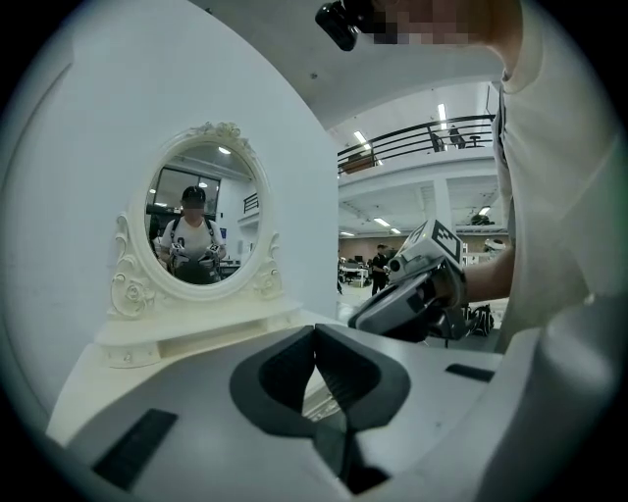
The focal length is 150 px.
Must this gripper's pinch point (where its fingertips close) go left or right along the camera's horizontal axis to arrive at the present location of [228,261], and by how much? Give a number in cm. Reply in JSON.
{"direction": "left", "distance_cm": 34.5}

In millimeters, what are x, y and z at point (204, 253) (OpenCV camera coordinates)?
(-399, 6, 480)

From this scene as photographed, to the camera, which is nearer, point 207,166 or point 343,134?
point 207,166

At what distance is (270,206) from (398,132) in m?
3.569

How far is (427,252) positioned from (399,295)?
0.245ft

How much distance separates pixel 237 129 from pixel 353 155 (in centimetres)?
342.3

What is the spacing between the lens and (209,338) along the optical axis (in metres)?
0.429

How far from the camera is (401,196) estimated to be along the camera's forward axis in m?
3.096

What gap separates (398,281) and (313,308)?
805mm

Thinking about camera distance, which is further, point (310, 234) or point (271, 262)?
point (310, 234)

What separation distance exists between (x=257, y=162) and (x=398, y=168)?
2.511m

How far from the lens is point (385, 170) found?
7.544 ft

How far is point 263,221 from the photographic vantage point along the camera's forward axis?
658 millimetres

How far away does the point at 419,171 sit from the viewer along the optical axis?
1.947 metres

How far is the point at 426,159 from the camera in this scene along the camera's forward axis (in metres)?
1.784

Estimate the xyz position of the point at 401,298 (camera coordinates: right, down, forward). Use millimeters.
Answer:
(86, 45, 128)

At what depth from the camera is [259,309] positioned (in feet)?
1.821

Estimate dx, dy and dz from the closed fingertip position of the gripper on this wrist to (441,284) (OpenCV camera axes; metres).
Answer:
(0.140, -0.015, 0.028)

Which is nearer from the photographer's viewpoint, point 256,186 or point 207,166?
point 207,166

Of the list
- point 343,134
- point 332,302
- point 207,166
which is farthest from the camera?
point 343,134

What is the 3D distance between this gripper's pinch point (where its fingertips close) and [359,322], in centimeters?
4.9

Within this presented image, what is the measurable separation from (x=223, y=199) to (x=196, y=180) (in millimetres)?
127

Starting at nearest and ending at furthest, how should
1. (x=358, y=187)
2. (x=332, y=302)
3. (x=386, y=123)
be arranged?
(x=332, y=302) → (x=358, y=187) → (x=386, y=123)

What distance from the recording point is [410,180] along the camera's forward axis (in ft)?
6.827

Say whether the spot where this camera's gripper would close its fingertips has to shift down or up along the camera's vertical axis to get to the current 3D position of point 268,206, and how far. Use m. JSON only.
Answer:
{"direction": "up", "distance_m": 0.265}

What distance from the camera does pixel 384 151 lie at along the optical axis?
270.0 centimetres

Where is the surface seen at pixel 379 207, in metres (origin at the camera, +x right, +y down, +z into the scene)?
(1.955, -1.311, 4.044)
